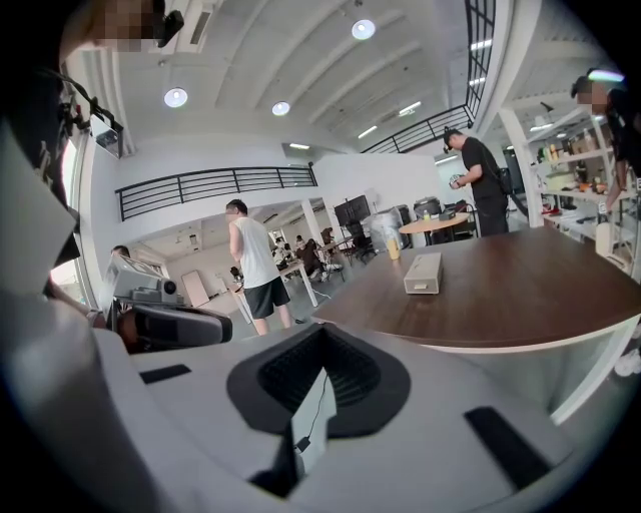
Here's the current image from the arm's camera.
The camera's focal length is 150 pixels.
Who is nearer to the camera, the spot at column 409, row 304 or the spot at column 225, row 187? the spot at column 409, row 304
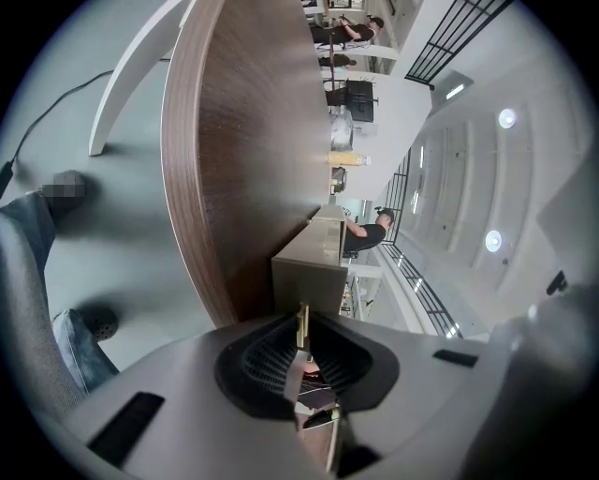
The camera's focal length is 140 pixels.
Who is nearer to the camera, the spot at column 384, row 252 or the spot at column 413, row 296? the spot at column 413, row 296
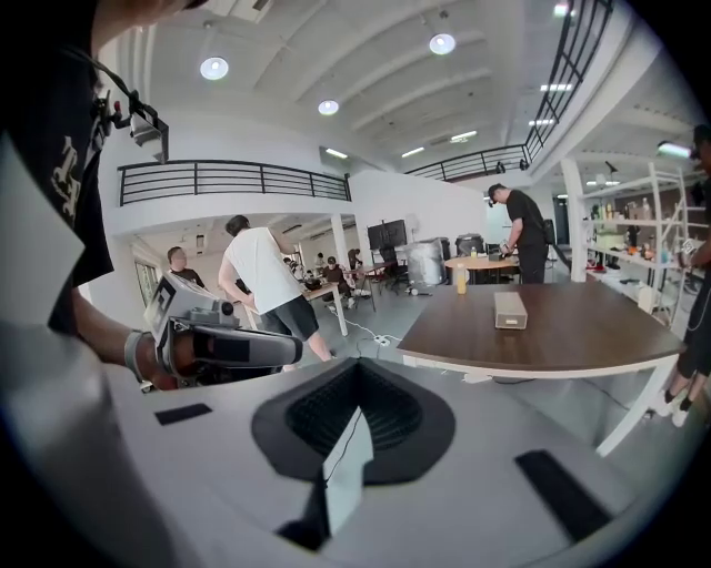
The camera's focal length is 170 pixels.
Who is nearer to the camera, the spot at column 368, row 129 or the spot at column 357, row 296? the spot at column 357, row 296
